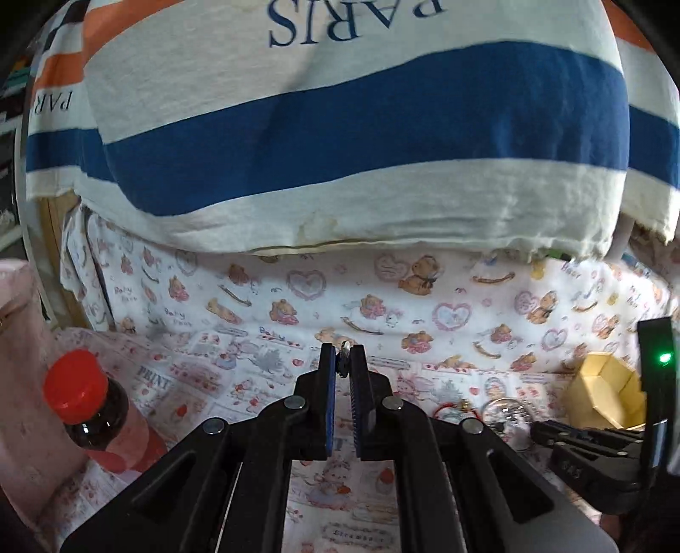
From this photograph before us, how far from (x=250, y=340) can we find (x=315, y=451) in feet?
0.704

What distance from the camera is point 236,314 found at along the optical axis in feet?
0.858

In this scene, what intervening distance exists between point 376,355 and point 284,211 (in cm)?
16.6

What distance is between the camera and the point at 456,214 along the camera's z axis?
0.110 meters

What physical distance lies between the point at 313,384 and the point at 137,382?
231mm

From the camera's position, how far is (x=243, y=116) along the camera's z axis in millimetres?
120

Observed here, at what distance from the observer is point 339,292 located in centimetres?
22.3

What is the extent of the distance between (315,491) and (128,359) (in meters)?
0.241

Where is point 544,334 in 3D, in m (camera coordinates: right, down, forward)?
(0.209, 0.052, 0.201)

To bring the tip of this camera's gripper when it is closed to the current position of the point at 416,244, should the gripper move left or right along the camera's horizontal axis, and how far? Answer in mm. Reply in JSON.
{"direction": "right", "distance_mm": 40}

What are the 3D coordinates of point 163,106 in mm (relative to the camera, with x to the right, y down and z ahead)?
(-98, -100, 96)

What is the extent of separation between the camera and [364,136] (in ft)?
0.390

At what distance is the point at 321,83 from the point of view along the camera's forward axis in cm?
12.2

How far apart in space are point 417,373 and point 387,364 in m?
0.030

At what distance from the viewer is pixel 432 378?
225 millimetres

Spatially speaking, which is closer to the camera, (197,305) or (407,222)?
(407,222)

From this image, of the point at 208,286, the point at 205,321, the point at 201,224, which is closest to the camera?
the point at 201,224

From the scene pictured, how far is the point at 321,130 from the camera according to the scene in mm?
129

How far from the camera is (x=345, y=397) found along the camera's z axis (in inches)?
8.04

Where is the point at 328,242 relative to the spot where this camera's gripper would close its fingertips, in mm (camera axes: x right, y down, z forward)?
(-5, -58, 17)

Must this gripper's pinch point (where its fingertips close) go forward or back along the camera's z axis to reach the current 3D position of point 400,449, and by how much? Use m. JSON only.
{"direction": "back", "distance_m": 0.071}

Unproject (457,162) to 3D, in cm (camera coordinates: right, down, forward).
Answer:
(5.3, -5.4, 9.8)

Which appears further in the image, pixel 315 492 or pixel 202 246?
pixel 202 246

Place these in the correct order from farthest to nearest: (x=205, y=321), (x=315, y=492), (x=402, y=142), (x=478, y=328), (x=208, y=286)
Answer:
(x=205, y=321) → (x=208, y=286) → (x=478, y=328) → (x=315, y=492) → (x=402, y=142)

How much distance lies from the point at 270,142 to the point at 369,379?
139mm

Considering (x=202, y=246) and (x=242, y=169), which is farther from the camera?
(x=202, y=246)

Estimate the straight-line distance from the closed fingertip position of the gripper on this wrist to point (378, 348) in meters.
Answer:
0.125
